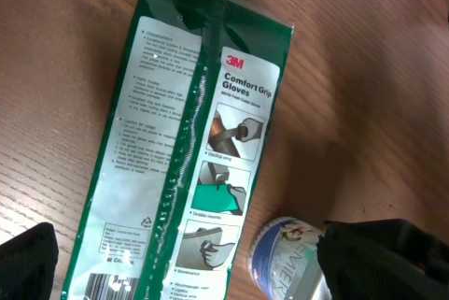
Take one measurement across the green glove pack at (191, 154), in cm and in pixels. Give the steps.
Physical size ≈ 13.3 cm
Opposite edges: (105, 132), (257, 171)
Apparent size = √((257 - 105)² + (171 - 132)²) = 157 px
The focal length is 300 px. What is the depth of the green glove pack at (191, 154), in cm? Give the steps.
Distance = focal length · physical size / apparent size = 300 · 13.3 / 157 = 25.4 cm
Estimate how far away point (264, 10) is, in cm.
27.1
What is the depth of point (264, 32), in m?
0.26
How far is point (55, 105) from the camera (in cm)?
22.3
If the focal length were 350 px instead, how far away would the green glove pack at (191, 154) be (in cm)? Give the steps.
Distance = focal length · physical size / apparent size = 350 · 13.3 / 157 = 29.6 cm
